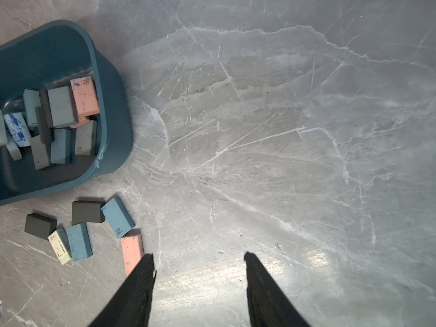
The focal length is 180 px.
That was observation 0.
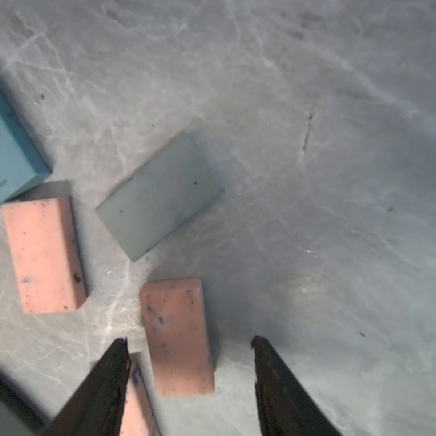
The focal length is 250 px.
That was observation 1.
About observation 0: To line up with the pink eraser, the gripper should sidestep left.
